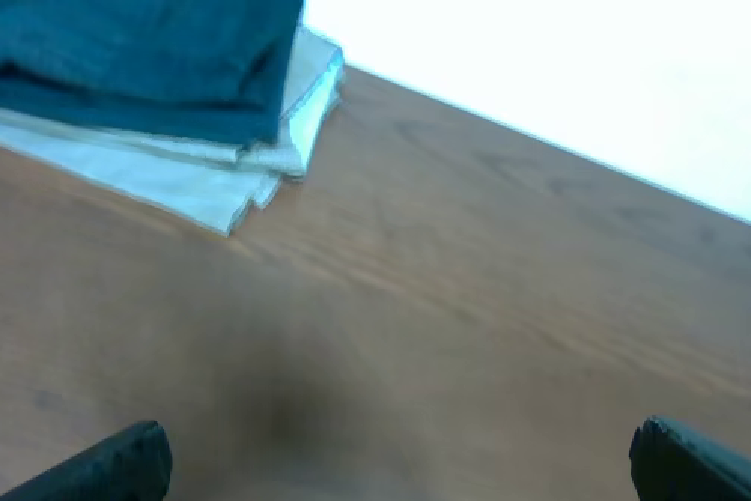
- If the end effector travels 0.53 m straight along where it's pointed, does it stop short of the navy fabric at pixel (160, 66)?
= no
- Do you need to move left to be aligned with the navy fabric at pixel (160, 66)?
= yes
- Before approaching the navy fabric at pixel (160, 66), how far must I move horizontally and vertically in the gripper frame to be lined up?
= left 0.201 m, up 0.048 m
